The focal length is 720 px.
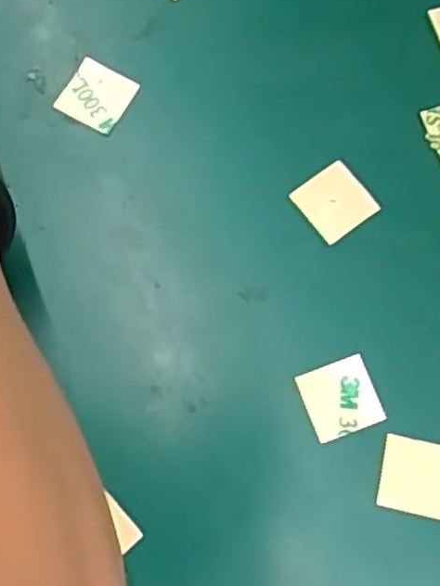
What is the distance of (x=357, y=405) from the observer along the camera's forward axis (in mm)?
158

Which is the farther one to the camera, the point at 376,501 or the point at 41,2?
the point at 41,2

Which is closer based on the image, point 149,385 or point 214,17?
point 149,385

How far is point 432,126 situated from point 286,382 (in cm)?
7.1

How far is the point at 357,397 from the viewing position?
0.518 feet

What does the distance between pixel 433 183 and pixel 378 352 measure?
0.043 m

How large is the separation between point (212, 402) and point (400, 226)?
59 mm

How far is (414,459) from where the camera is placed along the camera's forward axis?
0.155 m

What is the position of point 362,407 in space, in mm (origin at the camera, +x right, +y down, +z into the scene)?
(31, 25, 157)

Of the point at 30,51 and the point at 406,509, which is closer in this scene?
the point at 406,509

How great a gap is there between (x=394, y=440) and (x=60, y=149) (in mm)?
100

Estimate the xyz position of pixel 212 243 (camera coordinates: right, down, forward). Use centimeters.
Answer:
(-0.2, -1.1, 16.4)

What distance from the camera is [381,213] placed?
0.169m

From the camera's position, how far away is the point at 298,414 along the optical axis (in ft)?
0.515

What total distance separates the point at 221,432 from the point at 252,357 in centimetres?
1.8

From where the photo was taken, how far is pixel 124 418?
0.153m

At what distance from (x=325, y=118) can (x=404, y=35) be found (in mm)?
29

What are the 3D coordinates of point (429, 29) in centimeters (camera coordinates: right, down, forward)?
(5.1, -6.5, 18.2)

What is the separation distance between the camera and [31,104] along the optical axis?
0.556ft

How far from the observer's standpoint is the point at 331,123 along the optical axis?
0.574 feet

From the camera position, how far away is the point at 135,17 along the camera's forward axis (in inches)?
6.97
